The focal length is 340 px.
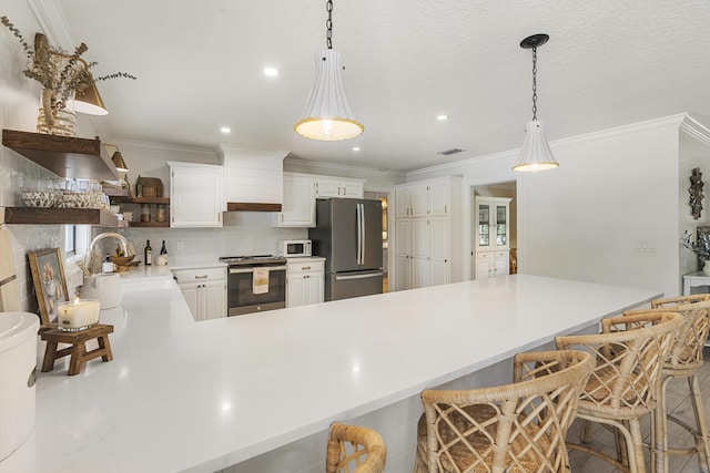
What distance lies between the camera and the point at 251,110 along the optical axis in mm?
2932

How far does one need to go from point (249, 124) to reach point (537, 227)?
3.59m

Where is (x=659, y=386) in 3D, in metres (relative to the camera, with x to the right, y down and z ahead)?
(1.21, 0.60, 1.34)

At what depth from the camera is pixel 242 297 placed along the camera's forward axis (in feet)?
13.1

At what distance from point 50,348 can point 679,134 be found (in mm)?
4642

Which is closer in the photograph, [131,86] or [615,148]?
[131,86]

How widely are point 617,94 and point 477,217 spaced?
9.46 ft

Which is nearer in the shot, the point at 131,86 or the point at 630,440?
the point at 630,440

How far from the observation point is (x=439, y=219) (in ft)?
16.7

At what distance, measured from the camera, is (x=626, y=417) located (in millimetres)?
1245

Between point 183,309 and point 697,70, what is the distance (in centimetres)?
354

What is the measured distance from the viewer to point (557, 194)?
3.98m

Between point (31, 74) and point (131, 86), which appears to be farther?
point (131, 86)

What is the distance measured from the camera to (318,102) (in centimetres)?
129

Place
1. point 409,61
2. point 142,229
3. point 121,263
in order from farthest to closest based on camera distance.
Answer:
point 142,229, point 121,263, point 409,61

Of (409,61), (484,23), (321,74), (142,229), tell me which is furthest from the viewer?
(142,229)

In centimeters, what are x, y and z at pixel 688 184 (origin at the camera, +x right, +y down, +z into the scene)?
(347, -54, 350)

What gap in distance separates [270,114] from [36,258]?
216 centimetres

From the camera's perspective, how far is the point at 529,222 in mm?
4297

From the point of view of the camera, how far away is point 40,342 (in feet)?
4.07

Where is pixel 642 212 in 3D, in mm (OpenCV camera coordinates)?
(2845, -241, 3326)

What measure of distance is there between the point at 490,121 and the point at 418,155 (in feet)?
5.16

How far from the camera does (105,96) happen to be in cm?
262
